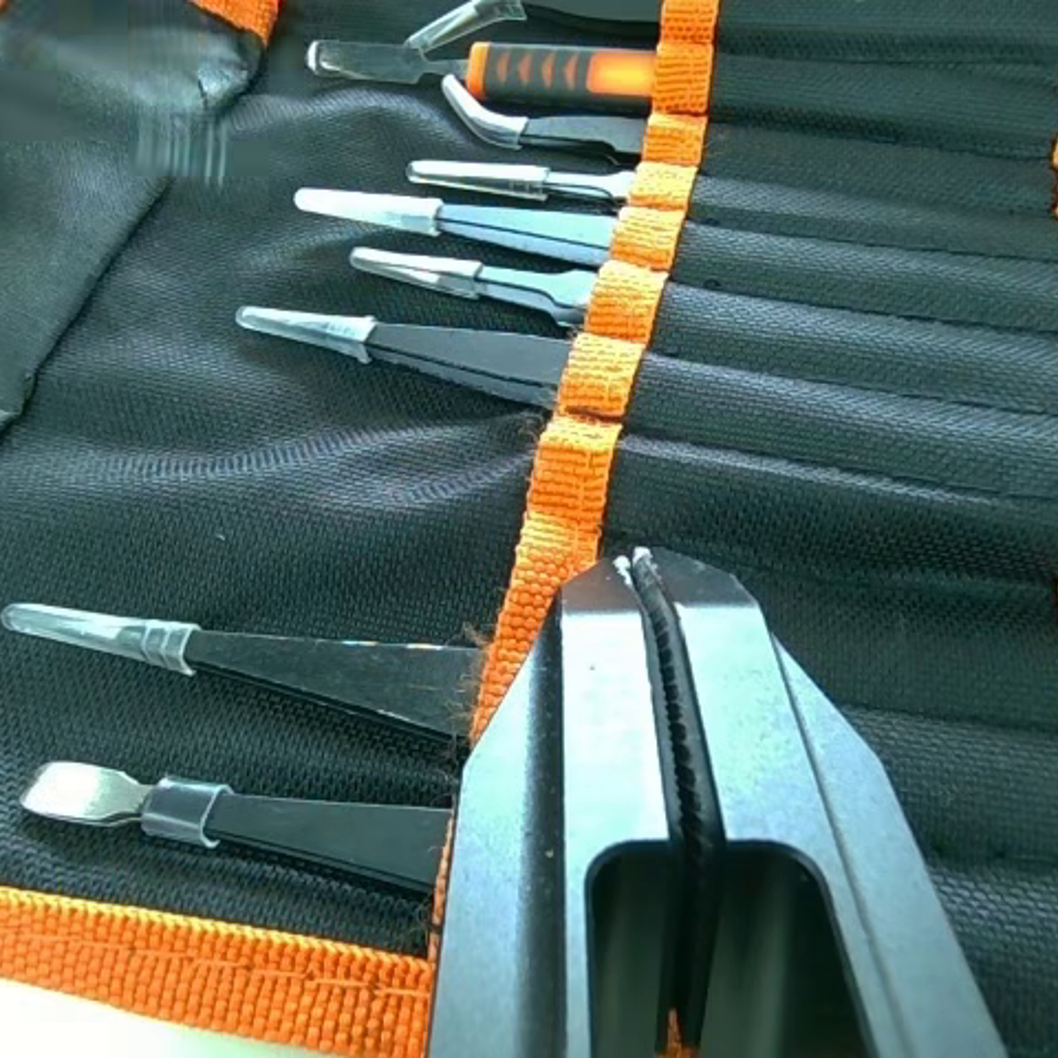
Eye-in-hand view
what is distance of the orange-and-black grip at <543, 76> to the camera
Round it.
6 in
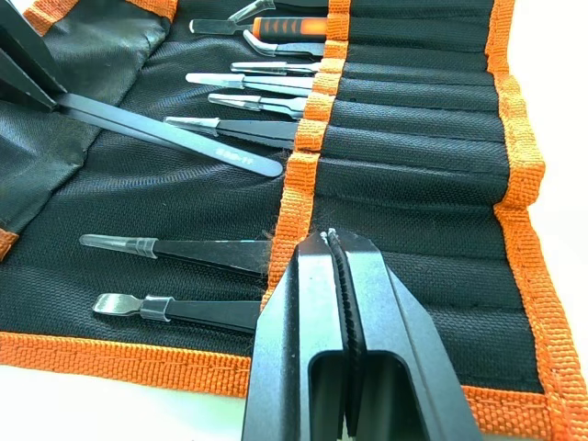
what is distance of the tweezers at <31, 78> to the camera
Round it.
5 in
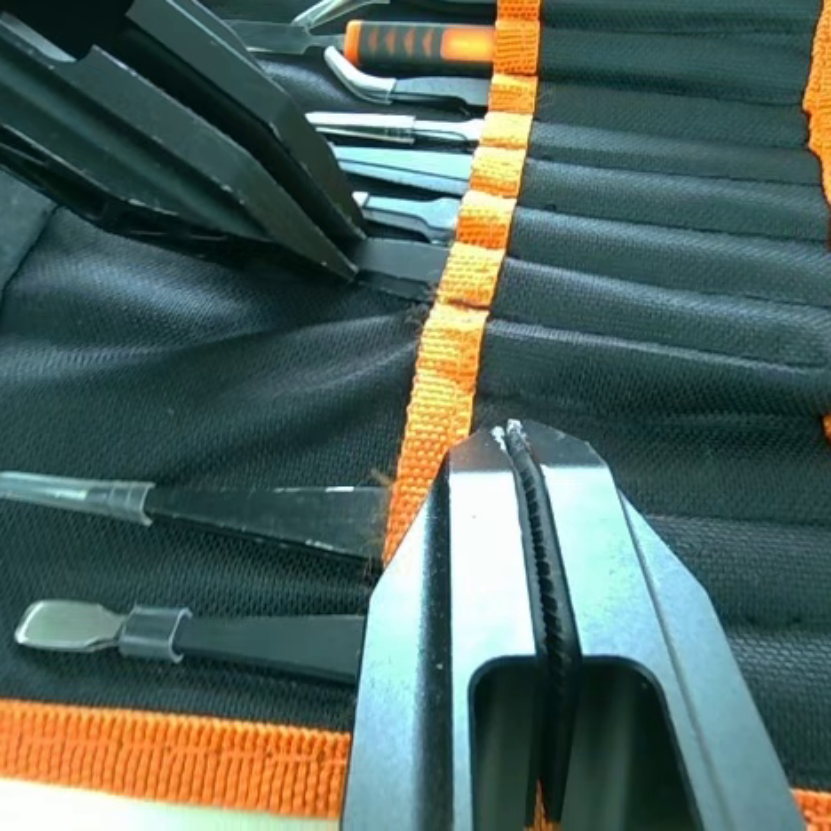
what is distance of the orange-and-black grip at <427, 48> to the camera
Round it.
6 in
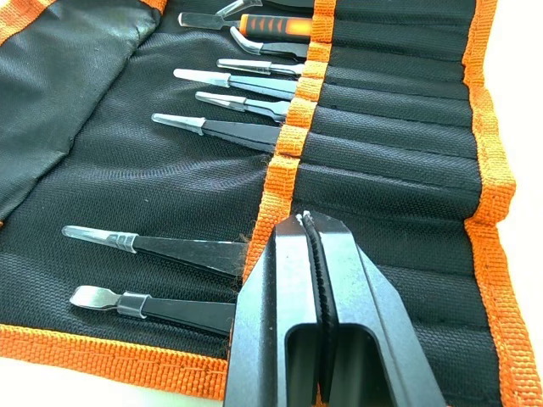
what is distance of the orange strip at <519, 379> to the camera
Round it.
3 in
